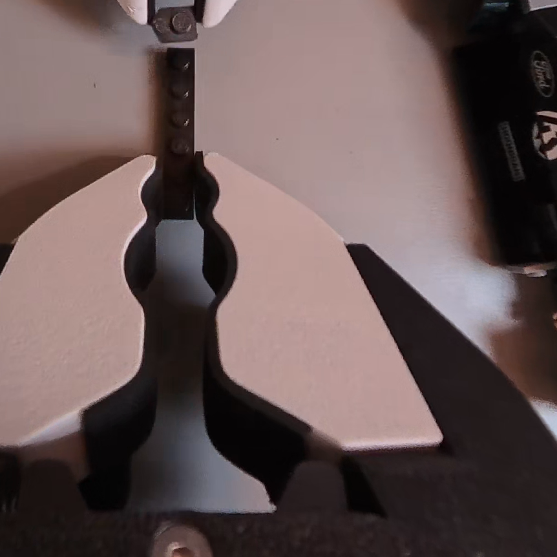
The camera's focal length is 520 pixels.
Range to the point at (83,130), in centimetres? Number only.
13.6
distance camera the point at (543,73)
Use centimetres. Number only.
14.0
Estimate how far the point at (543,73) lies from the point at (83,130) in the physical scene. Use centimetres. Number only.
12.2
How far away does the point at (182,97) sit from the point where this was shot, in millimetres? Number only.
137
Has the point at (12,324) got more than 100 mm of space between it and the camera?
no
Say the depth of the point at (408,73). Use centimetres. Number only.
15.6
